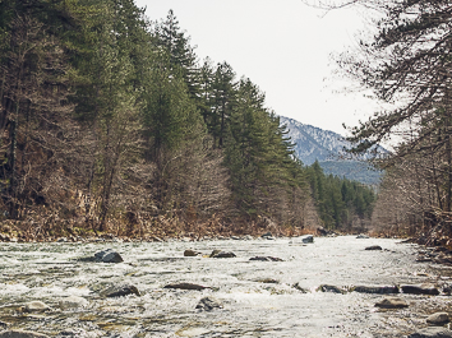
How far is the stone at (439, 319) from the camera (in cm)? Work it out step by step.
Edge pixels: (425, 320), (449, 320)
Physical span ≈ 32.0 cm
Apparent span = 449 - 425 = 24 px
Focal length ≈ 440 px
Distance from the camera = focal length × physical span / apparent span = 440 × 32.0 / 24 = 586.7 cm
